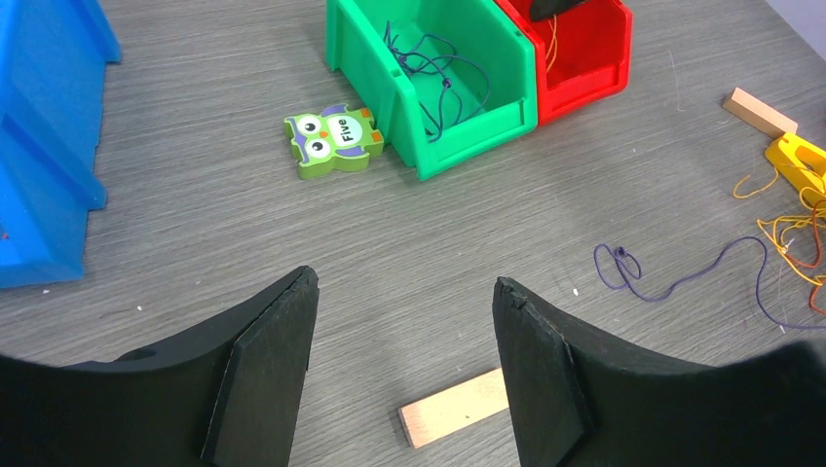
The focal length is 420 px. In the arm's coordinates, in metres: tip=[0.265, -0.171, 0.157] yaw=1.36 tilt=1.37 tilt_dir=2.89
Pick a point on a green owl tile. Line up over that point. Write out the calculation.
Green owl tile: at (336, 140)
Going straight down, the gripper lands at: (367, 366)
Gap right in the image ≈ -0.034 m
Gap up in the image ≈ 0.163 m
Image right, in the arm's axes = (cos(yaw), sin(yaw)) = (cos(1.36), sin(1.36)) = (0.209, 0.978)
Image up, in the arm's axes = (-sin(yaw), cos(yaw)) = (-0.978, 0.209)
Move = gap right × image right + gap up × image up = -0.034 × (0.209, 0.978) + 0.163 × (-0.978, 0.209) = (-0.167, 0.001) m
New position = tip + move = (0.265, -0.171) + (-0.167, 0.001) = (0.098, -0.170) m
Distance to move = √((-0.167)² + 0.001²) = 0.167 m
Already lined up (within 0.02 m)? 0.167 ≥ 0.02, so no
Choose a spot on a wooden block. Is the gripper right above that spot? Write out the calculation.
Wooden block: at (448, 411)
Going straight down, the gripper lands at: (367, 366)
Gap right in the image ≈ 0.050 m
Gap up in the image ≈ -0.028 m
Image right, in the arm's axes = (cos(yaw), sin(yaw)) = (cos(1.36), sin(1.36)) = (0.209, 0.978)
Image up, in the arm's axes = (-sin(yaw), cos(yaw)) = (-0.978, 0.209)
Move = gap right × image right + gap up × image up = 0.050 × (0.209, 0.978) + (-0.028) × (-0.978, 0.209) = (0.038, 0.043) m
New position = tip + move = (0.265, -0.171) + (0.038, 0.043) = (0.303, -0.128) m
Distance to move = √(0.038² + 0.043²) = 0.057 m
Lined up (within 0.02 m)? 0.057 ≥ 0.02, so no
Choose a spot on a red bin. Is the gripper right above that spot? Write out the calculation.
Red bin: at (586, 77)
Going straight down, the gripper lands at: (367, 366)
Gap right in the image ≈ 0.178 m
Gap up in the image ≈ 0.245 m
Image right, in the arm's axes = (cos(yaw), sin(yaw)) = (cos(1.36), sin(1.36)) = (0.209, 0.978)
Image up, in the arm's axes = (-sin(yaw), cos(yaw)) = (-0.978, 0.209)
Move = gap right × image right + gap up × image up = 0.178 × (0.209, 0.978) + 0.245 × (-0.978, 0.209) = (-0.202, 0.225) m
New position = tip + move = (0.265, -0.171) + (-0.202, 0.225) = (0.063, 0.054) m
Distance to move = √((-0.202)² + 0.225²) = 0.302 m
Lined up (within 0.02 m)? 0.302 ≥ 0.02, so no
